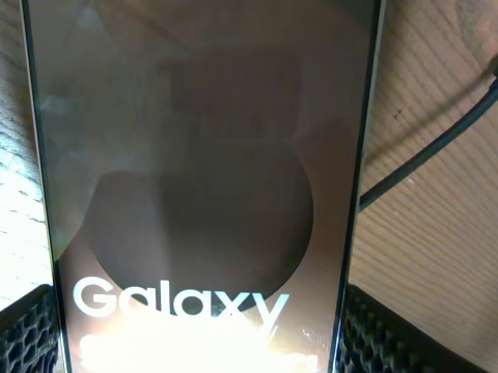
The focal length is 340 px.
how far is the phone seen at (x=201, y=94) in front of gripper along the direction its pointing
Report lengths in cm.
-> 0.6 centimeters
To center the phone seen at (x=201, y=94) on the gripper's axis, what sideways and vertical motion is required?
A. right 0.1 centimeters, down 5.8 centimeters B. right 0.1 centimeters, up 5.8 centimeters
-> B.
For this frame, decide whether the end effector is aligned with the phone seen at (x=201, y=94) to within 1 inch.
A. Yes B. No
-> B.
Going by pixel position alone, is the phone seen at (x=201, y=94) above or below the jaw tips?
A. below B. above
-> B.
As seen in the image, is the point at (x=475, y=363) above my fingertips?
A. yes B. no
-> B.
